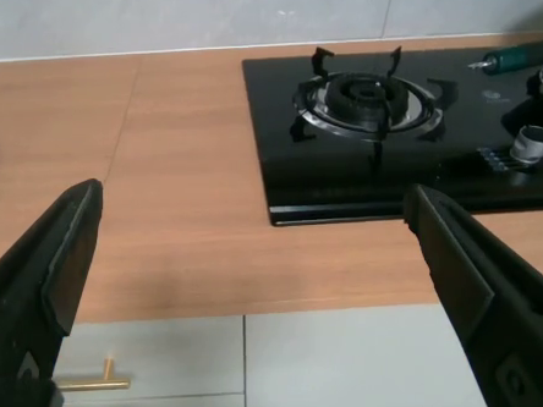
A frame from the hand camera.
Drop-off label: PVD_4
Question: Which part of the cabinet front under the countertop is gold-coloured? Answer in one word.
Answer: Handle

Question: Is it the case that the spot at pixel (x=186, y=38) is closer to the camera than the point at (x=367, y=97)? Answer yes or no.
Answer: no

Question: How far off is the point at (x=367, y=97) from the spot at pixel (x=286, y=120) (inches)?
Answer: approximately 4.7 inches

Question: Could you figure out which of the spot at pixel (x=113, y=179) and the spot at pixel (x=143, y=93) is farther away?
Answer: the spot at pixel (x=143, y=93)

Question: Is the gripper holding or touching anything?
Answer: No, its jaws are open and empty.

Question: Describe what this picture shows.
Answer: A robot's gripper is open above a kitchen counter with a wood-look top, a black gas stove and pale cabinet fronts below.

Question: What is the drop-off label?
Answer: PVD_4

